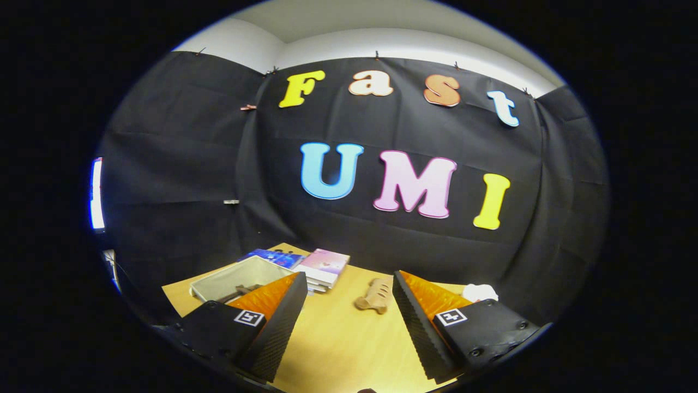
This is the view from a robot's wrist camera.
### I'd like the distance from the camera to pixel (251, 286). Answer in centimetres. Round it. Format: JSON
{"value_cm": 48}

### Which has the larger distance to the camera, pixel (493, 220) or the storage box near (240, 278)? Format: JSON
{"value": "pixel (493, 220)"}

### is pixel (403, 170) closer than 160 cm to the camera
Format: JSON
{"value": true}

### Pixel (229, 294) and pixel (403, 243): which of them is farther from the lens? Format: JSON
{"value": "pixel (403, 243)"}

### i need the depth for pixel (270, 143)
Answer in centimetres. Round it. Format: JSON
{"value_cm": 101}

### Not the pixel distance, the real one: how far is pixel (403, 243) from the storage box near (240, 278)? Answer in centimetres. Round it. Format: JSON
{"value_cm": 71}

